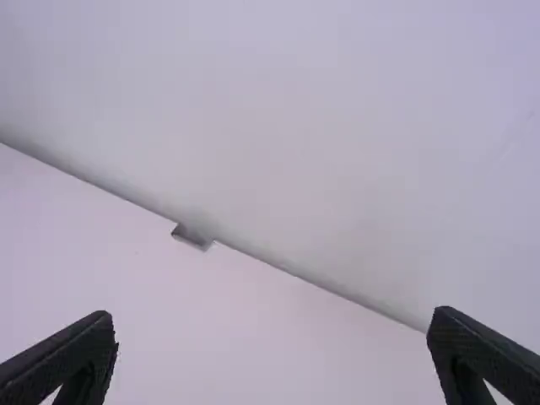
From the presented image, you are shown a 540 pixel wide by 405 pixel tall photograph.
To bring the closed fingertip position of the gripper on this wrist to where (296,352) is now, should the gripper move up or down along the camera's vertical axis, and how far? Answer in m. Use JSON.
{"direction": "down", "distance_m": 0.161}

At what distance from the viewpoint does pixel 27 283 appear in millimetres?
409

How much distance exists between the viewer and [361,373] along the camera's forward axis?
1.456ft

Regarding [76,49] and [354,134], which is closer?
[354,134]

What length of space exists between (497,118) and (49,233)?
0.588m

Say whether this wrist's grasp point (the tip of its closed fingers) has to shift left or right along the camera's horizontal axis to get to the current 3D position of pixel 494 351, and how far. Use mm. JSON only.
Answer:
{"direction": "right", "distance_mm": 45}

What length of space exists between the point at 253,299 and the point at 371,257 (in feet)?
0.615

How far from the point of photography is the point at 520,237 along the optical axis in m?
0.410

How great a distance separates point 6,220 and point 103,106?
8.44 inches

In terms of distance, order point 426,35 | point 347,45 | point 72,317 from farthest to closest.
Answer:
point 72,317 > point 347,45 > point 426,35

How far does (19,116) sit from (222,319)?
1.627 ft

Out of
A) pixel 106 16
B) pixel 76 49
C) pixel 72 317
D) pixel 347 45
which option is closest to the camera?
pixel 347 45

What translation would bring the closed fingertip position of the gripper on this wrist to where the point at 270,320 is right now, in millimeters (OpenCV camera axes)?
(-2, 126, 372)

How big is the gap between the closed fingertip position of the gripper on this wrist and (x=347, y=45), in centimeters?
34.4

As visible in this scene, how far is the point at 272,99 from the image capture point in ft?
1.363

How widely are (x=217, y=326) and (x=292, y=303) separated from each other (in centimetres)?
12.1

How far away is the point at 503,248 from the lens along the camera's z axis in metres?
0.425

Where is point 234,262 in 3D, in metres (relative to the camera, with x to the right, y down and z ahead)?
(-0.057, 0.090, 0.528)

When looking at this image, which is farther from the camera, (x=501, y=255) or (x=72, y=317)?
(x=501, y=255)

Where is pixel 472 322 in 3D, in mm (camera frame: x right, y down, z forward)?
(48, 28, 78)

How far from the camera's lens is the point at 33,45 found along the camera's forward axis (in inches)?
18.98

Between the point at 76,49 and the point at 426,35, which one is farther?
the point at 76,49

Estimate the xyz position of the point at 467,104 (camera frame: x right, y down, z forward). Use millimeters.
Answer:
(210, -109, 350)

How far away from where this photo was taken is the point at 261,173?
1.575 ft

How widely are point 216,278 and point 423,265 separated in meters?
0.304

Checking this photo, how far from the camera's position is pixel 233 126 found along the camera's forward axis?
1.488ft

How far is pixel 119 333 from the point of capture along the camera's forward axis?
15.55 inches
